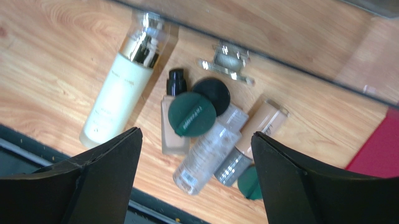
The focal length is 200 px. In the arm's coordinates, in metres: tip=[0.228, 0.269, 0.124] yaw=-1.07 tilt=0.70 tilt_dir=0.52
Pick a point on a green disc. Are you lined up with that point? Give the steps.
Green disc: at (191, 114)
Going straight down, the gripper lands at: (197, 116)
Offset right in the picture ~ -0.008 m
Offset up in the picture ~ 0.002 m
Picture right, in the arm's axes = (cos(yaw), sin(yaw)) = (cos(-1.07), sin(-1.07)) = (0.480, -0.877)
Picture up, in the arm's axes = (-sin(yaw), cos(yaw)) = (0.877, 0.480)
Move = offset right * picture right + offset up * picture up = -0.008 * (0.480, -0.877) + 0.002 * (0.877, 0.480) = (-0.002, 0.008) m
Goal = tip + move = (0.228, 0.269) + (-0.002, 0.008) = (0.226, 0.277) m
Length of the move = sqrt((-0.002)**2 + 0.008**2) = 0.008 m
Lined up (within 0.02 m)? 0.008 < 0.02, so yes
